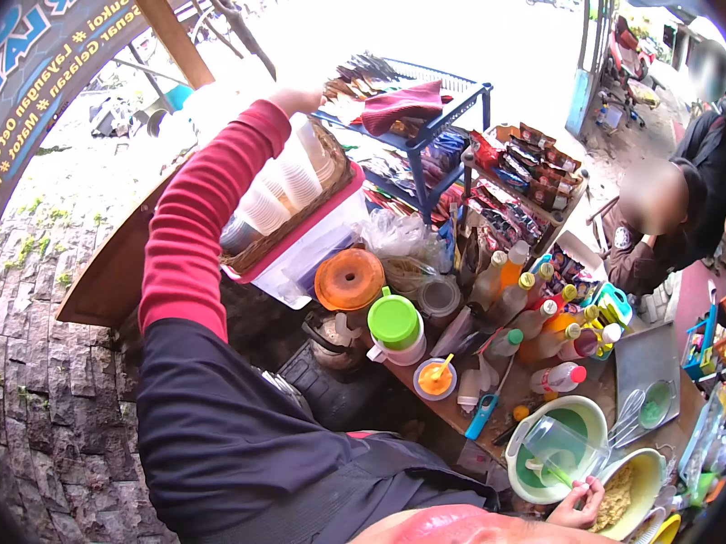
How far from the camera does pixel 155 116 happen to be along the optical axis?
1202 millimetres

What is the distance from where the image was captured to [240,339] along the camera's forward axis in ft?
3.375

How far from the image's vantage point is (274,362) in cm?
129.0

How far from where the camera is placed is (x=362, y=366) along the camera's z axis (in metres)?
0.928

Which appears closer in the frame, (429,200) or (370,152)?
(429,200)

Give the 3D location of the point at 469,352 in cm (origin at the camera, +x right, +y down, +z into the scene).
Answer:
(25.2, 19.3, 61.4)

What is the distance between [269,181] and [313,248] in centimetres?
17.6

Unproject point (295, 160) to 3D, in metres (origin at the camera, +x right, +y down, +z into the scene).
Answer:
(-0.131, -0.215, 0.500)

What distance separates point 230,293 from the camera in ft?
2.995

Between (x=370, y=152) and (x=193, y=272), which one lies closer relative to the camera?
(x=193, y=272)

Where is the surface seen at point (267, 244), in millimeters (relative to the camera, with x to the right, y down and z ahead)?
(-182, -52, 512)

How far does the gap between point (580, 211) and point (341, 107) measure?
0.903m

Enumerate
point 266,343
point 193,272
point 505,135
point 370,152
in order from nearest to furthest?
point 193,272, point 505,135, point 370,152, point 266,343

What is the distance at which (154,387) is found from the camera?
0.136 metres

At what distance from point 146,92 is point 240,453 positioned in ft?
7.513

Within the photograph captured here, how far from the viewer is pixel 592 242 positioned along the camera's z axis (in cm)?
74.2

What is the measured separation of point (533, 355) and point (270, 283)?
24.66 inches

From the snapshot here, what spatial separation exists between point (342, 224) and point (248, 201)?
0.237 metres

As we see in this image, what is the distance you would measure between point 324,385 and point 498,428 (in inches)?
23.97

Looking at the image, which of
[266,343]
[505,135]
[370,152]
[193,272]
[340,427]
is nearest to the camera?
[193,272]

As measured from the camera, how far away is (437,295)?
62.6cm

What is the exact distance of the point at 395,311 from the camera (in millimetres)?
463

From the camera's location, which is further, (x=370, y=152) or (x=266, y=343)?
(x=266, y=343)
